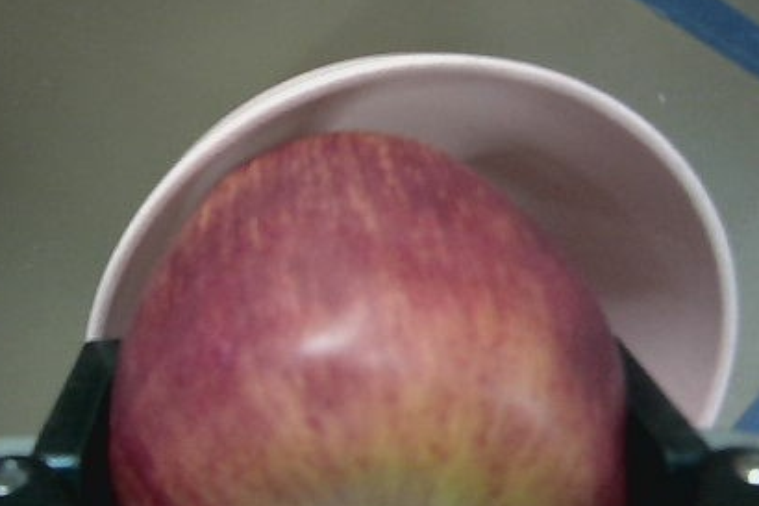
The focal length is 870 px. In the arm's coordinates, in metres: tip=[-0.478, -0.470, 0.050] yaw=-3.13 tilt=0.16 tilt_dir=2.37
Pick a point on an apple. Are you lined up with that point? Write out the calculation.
Apple: pixel (367, 414)
Spot straight below the gripper: (347, 379)
Gap right in the picture ≈ -0.005 m (measured in the arm's xy plane; from this camera angle, the point appears right of the landing spot)
Gap up in the picture ≈ 0.022 m (measured in the arm's xy plane; from this camera angle, the point appears below the landing spot)
Picture right, in the arm's axes = (cos(yaw), sin(yaw)) = (cos(-3.13), sin(-3.13)) = (-1.000, -0.012)
Picture up, in the arm's axes = (-sin(yaw), cos(yaw)) = (0.012, -1.000)
Move = gap right × picture right + gap up × picture up = -0.005 × (-1.000, -0.012) + 0.022 × (0.012, -1.000) = (0.005, -0.022) m
Goal = tip + move = (-0.478, -0.470) + (0.005, -0.022) = (-0.473, -0.492) m
Distance to move = √(0.005² + (-0.022)²) = 0.023 m
Lined up (within 0.02 m)? 0.023 ≥ 0.02, so no
